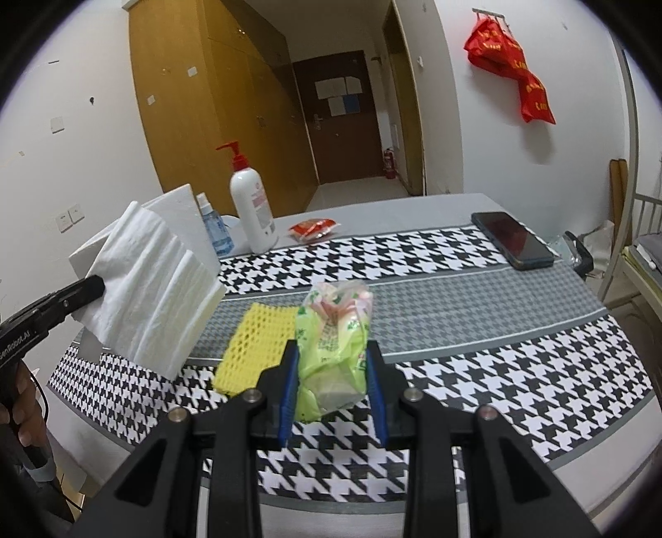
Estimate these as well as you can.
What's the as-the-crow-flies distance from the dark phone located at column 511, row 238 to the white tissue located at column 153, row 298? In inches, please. 17.2 inches.
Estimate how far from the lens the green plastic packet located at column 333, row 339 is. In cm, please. 11.7 centimetres.
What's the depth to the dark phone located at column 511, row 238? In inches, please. 11.8 inches.
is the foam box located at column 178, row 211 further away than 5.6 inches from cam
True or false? True.
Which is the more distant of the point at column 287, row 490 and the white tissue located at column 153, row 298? The white tissue located at column 153, row 298.
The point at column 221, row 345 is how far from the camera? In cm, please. 26.4 centimetres.
